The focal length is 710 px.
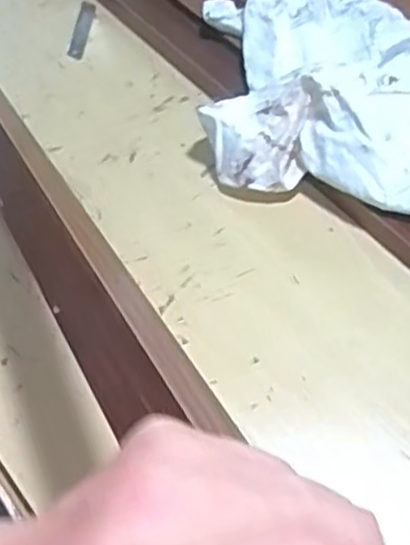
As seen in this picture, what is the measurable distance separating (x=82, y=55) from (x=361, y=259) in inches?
15.28

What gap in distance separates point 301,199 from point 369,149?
8.0cm

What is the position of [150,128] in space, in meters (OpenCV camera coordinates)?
(-0.052, -0.139, 0.705)

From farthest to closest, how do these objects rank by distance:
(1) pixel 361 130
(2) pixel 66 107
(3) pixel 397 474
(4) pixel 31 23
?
(4) pixel 31 23 > (2) pixel 66 107 > (1) pixel 361 130 > (3) pixel 397 474

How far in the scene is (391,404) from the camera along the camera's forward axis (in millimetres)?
510

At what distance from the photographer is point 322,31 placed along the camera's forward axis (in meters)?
0.663

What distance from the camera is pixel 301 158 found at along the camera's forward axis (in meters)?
0.615

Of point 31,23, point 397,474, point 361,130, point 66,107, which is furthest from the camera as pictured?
point 31,23

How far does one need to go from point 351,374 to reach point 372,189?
0.155m

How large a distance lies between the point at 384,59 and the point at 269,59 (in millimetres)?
103

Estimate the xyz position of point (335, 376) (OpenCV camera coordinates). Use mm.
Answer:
(99, 79, 530)

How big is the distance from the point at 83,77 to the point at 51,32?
0.264 feet

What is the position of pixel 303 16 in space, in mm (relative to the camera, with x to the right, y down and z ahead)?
(91, -236, 672)

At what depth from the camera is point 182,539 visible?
14.3 cm

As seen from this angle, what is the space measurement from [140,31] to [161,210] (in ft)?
0.870

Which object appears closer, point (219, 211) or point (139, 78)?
point (219, 211)

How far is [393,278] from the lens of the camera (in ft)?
1.890

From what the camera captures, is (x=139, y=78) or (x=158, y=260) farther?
(x=139, y=78)

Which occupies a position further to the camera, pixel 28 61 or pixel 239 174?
pixel 28 61

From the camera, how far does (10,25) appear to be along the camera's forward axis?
0.826m

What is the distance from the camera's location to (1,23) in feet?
2.721

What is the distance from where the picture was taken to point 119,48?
787 mm

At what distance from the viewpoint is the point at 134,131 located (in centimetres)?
70.1
